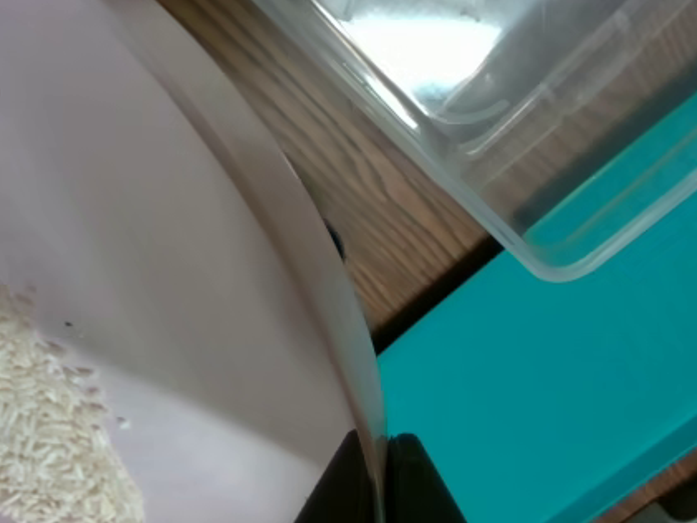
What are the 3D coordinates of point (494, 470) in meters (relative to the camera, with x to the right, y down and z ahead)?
(0.117, 0.168, 0.421)

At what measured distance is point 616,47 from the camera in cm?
25.8

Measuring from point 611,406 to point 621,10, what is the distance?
0.294m

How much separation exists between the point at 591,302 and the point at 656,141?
0.114 metres

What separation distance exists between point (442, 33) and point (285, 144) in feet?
0.290

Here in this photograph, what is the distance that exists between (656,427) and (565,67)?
33.4 cm

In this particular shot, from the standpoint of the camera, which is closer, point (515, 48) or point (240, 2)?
point (240, 2)

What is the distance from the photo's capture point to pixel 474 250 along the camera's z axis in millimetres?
310

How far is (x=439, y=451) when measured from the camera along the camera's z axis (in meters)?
0.394

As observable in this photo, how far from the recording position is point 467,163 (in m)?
0.276

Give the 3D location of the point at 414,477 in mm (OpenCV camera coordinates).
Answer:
(9, 30, 73)

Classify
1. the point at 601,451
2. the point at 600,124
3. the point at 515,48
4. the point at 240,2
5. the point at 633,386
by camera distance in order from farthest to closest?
the point at 601,451, the point at 633,386, the point at 600,124, the point at 515,48, the point at 240,2

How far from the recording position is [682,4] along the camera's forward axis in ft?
0.830

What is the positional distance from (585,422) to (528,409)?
0.061 meters

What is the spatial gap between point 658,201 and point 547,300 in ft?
0.518

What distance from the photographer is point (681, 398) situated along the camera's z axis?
16.65 inches

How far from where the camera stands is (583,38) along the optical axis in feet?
0.832

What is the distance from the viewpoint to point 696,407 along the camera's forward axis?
1.424 feet

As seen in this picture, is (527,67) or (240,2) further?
(527,67)

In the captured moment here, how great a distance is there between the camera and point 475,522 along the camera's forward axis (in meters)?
0.454

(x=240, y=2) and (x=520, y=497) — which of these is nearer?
(x=240, y=2)

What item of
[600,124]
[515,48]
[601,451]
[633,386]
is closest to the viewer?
[515,48]

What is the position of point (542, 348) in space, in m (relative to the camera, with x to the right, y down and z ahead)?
(0.133, 0.060, 0.360)
